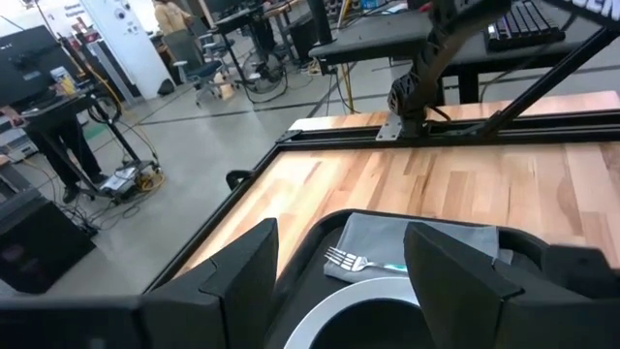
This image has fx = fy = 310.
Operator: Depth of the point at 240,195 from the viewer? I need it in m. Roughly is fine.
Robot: The depth of the point at 240,195 is 0.75 m.
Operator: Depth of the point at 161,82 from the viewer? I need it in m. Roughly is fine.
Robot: The depth of the point at 161,82 is 5.41 m.
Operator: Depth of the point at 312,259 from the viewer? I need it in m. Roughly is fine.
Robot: The depth of the point at 312,259 is 0.52 m.
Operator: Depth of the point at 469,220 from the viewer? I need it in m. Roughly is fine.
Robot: The depth of the point at 469,220 is 0.48 m.
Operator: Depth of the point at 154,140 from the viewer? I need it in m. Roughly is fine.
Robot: The depth of the point at 154,140 is 4.19 m.
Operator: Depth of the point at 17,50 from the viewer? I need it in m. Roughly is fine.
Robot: The depth of the point at 17,50 is 2.43 m.
